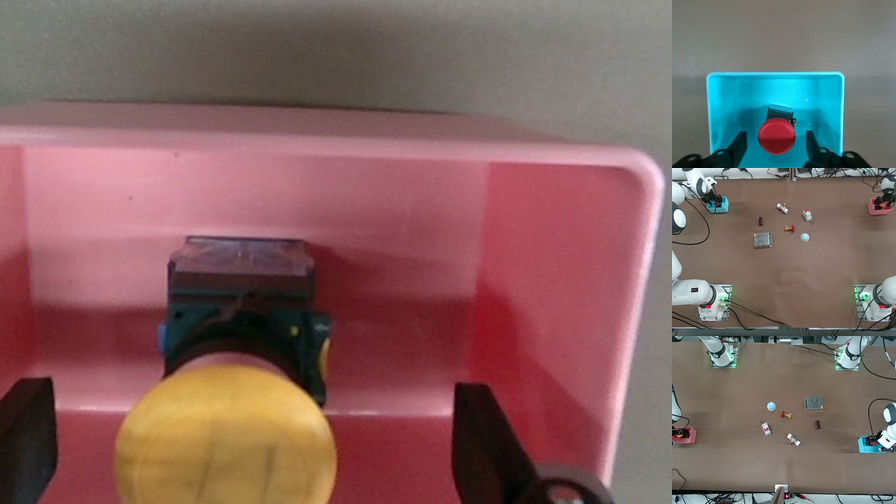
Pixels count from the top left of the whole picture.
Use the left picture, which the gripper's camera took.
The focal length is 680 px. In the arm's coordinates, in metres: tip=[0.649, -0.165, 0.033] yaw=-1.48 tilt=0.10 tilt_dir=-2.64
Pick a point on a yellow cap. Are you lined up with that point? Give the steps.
Yellow cap: pixel (226, 464)
Where the gripper would land: (260, 399)
Offset right in the image ≈ -0.005 m
Offset up in the image ≈ 0.016 m, ignoring height (the point only appears below the landing spot because of the viewpoint)
Image right, in the arm's axes = (cos(yaw), sin(yaw)) = (cos(-1.48), sin(-1.48)) = (0.091, -0.996)
Image up, in the arm's axes = (-sin(yaw), cos(yaw)) = (0.996, 0.091)
Move = offset right × image right + offset up × image up = -0.005 × (0.091, -0.996) + 0.016 × (0.996, 0.091) = (0.015, 0.006) m
Target = tip + move = (0.649, -0.165) + (0.015, 0.006) = (0.664, -0.159) m
Length of the move = √(0.015² + 0.006²) = 0.016 m
Lined up (within 0.02 m)? 0.016 < 0.02, so yes
